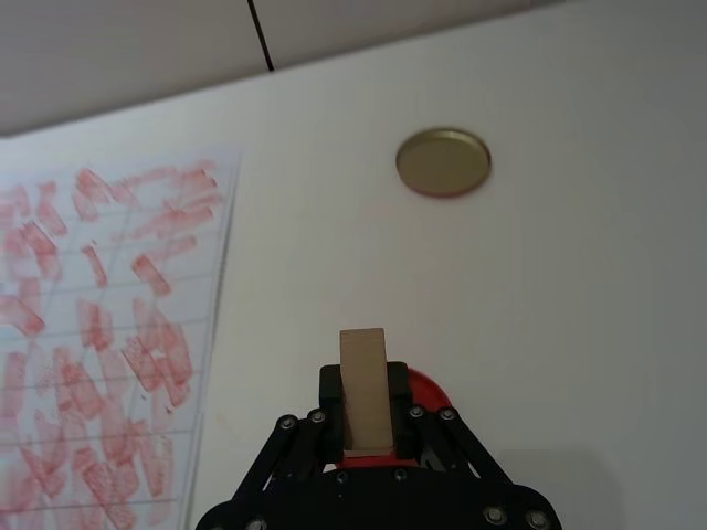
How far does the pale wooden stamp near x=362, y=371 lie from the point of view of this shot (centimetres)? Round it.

16

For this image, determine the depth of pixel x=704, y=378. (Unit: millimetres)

209

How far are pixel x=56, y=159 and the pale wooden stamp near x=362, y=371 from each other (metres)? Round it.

0.35

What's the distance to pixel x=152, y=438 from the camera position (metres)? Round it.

0.23

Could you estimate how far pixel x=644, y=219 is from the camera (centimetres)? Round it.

26

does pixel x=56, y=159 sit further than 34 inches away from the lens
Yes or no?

No.

